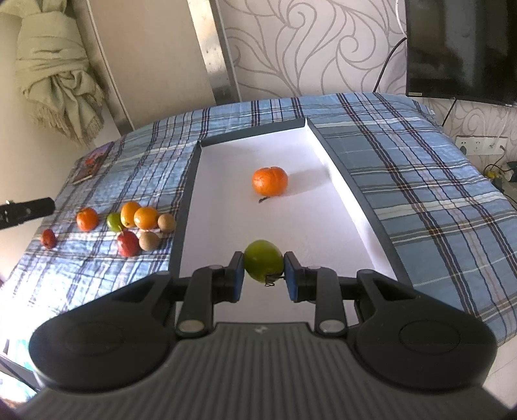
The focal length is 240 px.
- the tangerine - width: 4.1 cm
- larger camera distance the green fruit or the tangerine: the tangerine
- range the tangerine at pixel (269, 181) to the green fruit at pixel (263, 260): 14.3 cm
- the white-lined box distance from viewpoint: 24.6 cm
